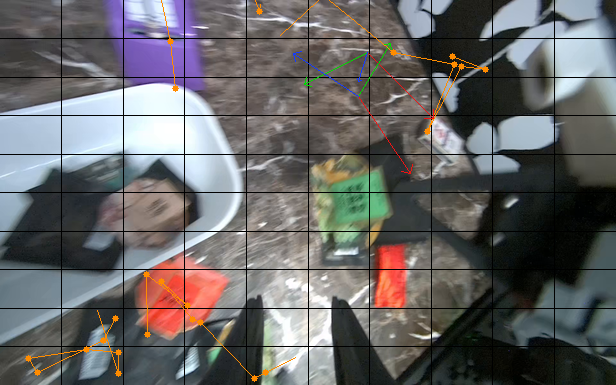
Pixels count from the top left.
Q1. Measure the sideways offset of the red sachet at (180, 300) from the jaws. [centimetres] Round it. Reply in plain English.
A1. The off-center distance of the red sachet at (180, 300) from the gripper centerline is 13 cm to the left.

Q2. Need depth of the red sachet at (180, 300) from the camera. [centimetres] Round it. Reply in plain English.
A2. The camera sees the red sachet at (180, 300) at a depth of 24 cm.

